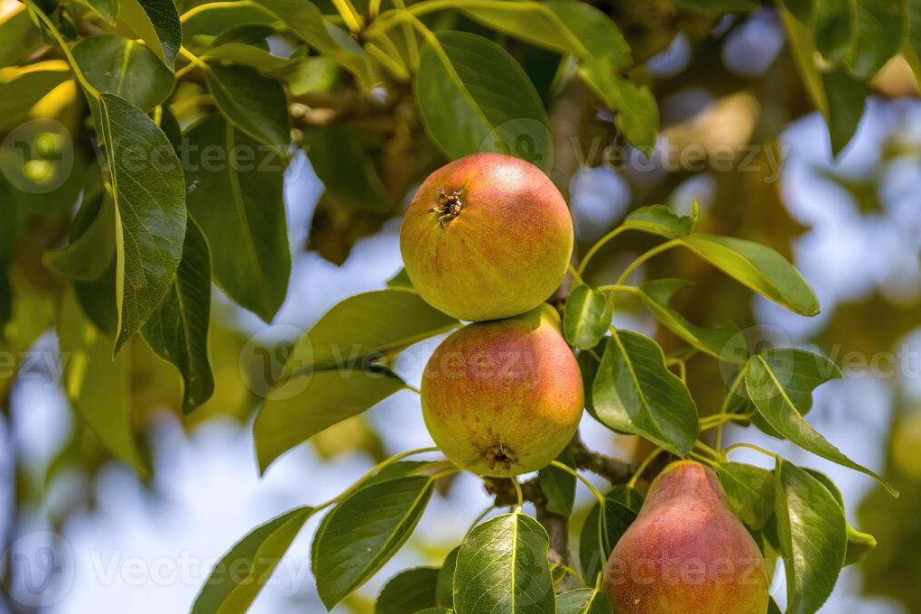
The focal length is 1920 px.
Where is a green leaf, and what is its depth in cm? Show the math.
Position in the image: (141, 209)
Edges: (133, 105), (145, 320)
Apparent size = √((145 − 133)² + (320 − 105)²) = 215 px
Actual size ≈ 8.1 cm
Distance = focal length × actual size ÷ apparent size = 1920 × 8.1 ÷ 215 = 72.3 cm
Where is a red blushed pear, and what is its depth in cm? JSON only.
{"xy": [686, 579], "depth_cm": 71.8}
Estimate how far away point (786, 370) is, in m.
0.77
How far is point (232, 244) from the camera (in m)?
0.93
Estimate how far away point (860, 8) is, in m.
0.92
